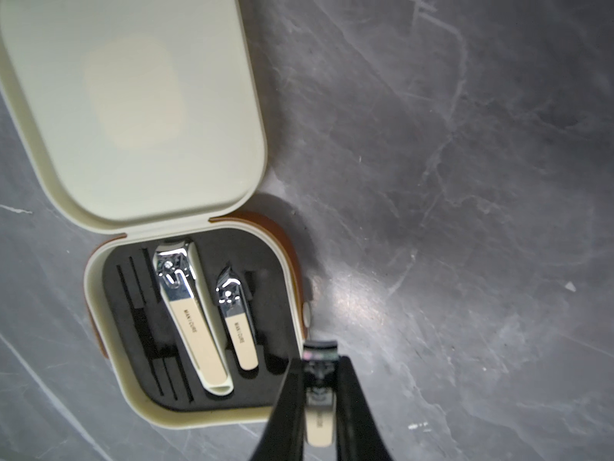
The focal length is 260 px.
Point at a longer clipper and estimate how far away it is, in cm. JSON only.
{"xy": [188, 315], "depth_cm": 13.0}
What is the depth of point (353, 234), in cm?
13.5
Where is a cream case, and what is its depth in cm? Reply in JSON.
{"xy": [192, 417], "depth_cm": 15.0}
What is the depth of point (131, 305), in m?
0.135
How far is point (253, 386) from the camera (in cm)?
14.4
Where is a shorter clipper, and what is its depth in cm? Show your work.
Position in the image: (238, 319)
Opposite edges: (224, 268), (250, 371)
Span in pixels = √((250 − 224)² + (371 − 268)²) = 106 px
Real span ≈ 5.8 cm
Distance from the camera = focal length × real span ÷ span in pixels = 260 × 5.8 ÷ 106 = 14.2 cm
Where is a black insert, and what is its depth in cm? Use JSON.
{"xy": [272, 260], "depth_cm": 12.3}
